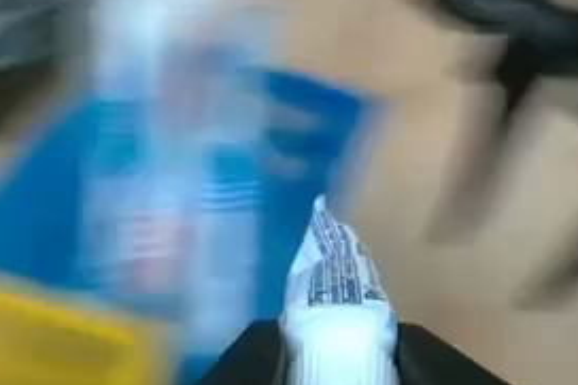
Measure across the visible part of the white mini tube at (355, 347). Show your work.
True span ~ 1.5 cm
Endpoints: (286, 349), (396, 347)
Apparent span = sqrt((396 - 286)**2 + (349 - 347)**2) = 110 px
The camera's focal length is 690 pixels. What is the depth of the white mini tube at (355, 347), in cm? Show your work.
Depth = focal length * true span / apparent span = 690 * 1.5 / 110 = 9.4 cm
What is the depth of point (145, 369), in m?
0.201
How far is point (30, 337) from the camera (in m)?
0.212
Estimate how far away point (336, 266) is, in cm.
11.2
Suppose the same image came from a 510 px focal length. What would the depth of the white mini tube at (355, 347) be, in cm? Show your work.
Depth = focal length * true span / apparent span = 510 * 1.5 / 110 = 7.0 cm
